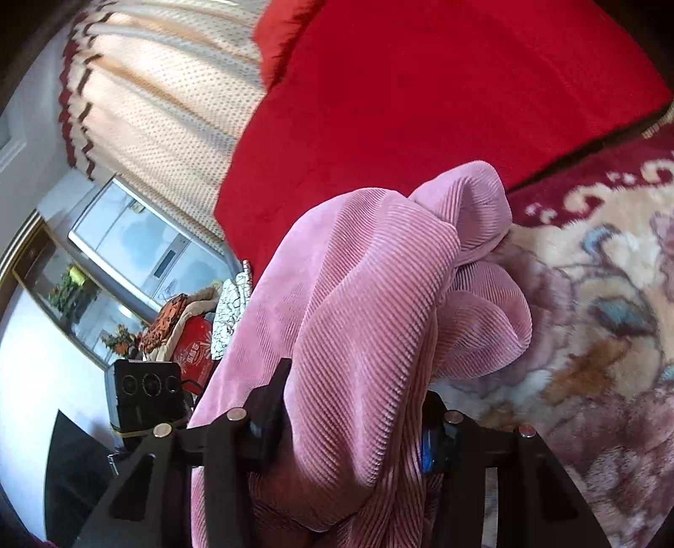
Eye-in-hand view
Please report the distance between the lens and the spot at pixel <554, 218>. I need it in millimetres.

I'd estimate 171 millimetres.

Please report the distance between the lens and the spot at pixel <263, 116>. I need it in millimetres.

I'd estimate 540 millimetres.

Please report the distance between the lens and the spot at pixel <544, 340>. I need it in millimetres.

I'd estimate 132 millimetres.

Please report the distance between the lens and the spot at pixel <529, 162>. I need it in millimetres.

I'd estimate 220 millimetres.

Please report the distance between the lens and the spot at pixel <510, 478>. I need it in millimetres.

I'd estimate 49 millimetres.

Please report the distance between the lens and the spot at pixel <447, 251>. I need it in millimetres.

I'd estimate 78 millimetres.

